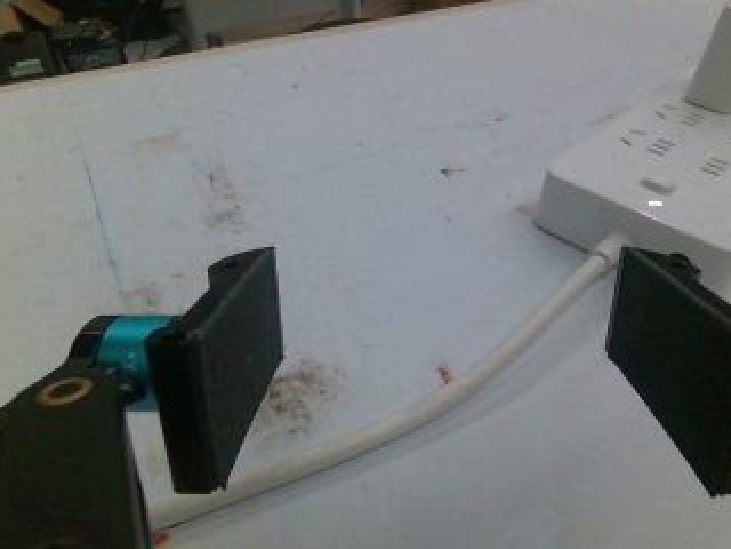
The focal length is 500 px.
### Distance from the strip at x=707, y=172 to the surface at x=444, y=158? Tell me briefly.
I'd say 0.131 m.

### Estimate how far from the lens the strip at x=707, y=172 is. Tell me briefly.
Around 0.209 m.

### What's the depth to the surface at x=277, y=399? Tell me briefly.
I'd estimate 0.171 m.

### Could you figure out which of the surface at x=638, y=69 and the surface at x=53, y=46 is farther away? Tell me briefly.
The surface at x=53, y=46 is the more distant one.

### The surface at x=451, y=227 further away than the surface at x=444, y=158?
No.

